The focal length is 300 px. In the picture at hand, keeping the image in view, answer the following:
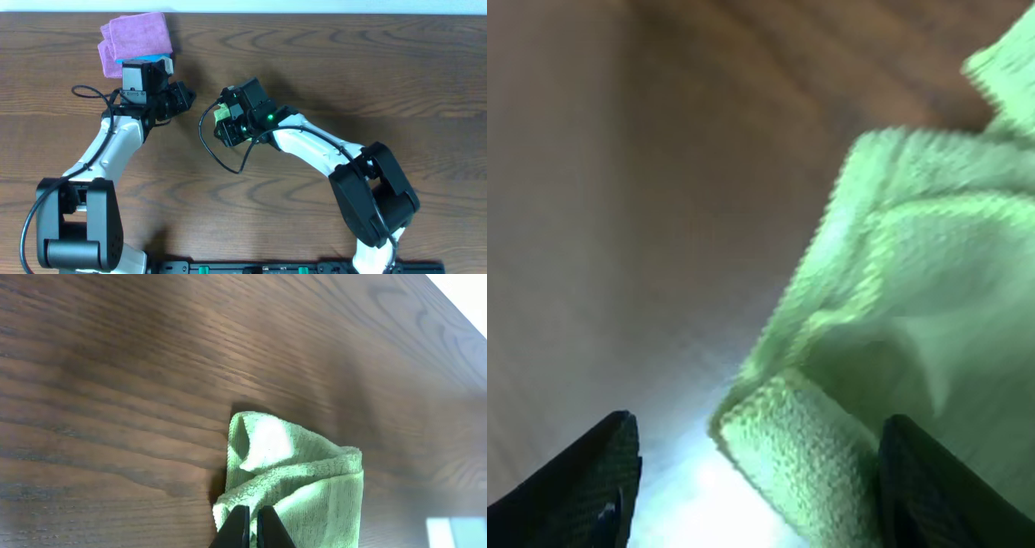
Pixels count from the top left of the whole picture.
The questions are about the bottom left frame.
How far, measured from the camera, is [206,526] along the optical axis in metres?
0.21

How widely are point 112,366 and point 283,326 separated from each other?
0.15 m

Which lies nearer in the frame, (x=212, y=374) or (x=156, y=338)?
(x=156, y=338)

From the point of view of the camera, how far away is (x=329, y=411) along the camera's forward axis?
0.979ft

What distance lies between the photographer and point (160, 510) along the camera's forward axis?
187mm

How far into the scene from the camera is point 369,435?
1.120 ft

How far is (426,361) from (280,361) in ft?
1.06

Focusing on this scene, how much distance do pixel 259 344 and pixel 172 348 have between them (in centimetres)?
7.8

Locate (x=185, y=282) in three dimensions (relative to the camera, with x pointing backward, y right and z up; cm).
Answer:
(-20.8, -4.1, 9.0)

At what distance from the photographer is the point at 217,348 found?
221mm

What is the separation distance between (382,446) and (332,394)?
11.4 cm

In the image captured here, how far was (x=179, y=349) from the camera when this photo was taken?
0.664ft

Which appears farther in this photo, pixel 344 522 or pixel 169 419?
pixel 344 522

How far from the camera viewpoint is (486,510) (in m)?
0.61

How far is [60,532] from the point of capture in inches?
6.10

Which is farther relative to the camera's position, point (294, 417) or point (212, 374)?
point (294, 417)

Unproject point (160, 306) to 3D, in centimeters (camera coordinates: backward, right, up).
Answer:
(-19.6, -5.4, 6.9)
